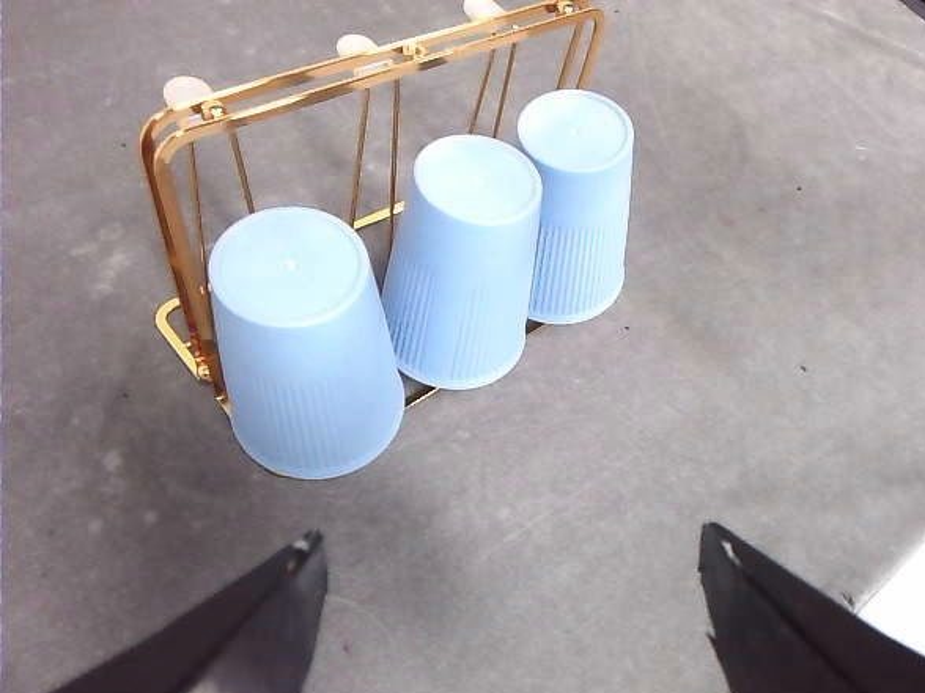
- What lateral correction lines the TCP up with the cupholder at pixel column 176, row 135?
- left: 121 mm
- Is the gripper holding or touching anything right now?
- No, its dark fingers are open with nothing between them.
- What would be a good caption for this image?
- Upturned blue cups lined up along a golden rack.
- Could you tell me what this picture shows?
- Three light blue cups sit upside down in a row beside a gold-coloured wire rack on a grey surface, with two dark gripper fingers at the bottom edge.
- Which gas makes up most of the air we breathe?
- Nitrogen
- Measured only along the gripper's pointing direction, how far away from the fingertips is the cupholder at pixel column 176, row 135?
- around 163 mm
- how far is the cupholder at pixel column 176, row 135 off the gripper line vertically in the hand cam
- up: 62 mm
